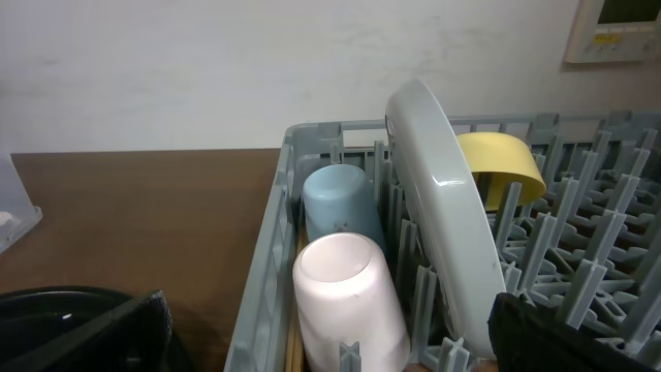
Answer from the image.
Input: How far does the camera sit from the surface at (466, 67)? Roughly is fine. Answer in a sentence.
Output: Seen from the camera, the surface at (466, 67) lies at a depth of 0.54 metres.
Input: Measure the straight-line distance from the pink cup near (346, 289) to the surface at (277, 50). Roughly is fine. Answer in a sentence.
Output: Taking depth into account, the pink cup near (346, 289) and the surface at (277, 50) are 0.46 metres apart.
